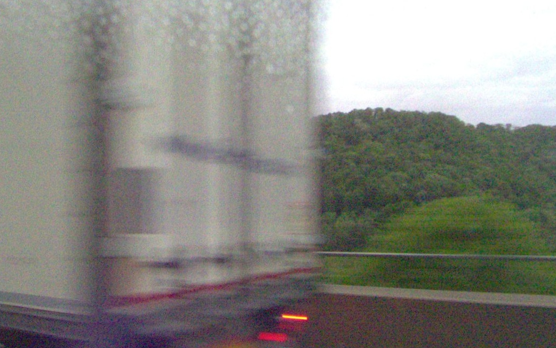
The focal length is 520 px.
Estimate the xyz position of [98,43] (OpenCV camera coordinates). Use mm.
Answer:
(-805, -568, 2314)

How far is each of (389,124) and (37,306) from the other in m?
2.83

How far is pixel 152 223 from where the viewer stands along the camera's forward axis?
2.15 meters

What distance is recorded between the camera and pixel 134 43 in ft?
7.29

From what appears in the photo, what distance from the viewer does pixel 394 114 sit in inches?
170

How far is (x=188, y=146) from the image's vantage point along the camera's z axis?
6.94 feet

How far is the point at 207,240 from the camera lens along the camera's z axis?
200 centimetres

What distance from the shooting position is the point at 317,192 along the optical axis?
117 inches

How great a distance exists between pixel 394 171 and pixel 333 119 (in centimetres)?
115

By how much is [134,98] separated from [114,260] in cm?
68

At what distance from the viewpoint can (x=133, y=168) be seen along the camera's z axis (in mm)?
2209

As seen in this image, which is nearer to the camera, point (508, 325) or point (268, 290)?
point (268, 290)

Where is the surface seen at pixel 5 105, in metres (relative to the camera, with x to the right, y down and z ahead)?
(-1.40, -0.35, 2.56)

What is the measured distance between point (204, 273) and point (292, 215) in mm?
659

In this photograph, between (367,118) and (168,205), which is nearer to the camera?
(168,205)

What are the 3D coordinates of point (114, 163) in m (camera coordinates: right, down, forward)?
(-0.72, -0.05, 2.25)

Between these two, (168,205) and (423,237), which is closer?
(168,205)

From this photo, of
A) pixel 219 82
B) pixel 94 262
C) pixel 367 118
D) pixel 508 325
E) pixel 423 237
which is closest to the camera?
pixel 219 82

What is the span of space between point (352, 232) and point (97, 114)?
1953 mm

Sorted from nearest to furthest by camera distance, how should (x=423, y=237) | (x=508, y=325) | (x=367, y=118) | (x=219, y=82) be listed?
(x=219, y=82) → (x=367, y=118) → (x=508, y=325) → (x=423, y=237)

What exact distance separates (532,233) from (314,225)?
1836 cm

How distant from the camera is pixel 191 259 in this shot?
206 cm

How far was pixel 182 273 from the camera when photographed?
2.04 metres
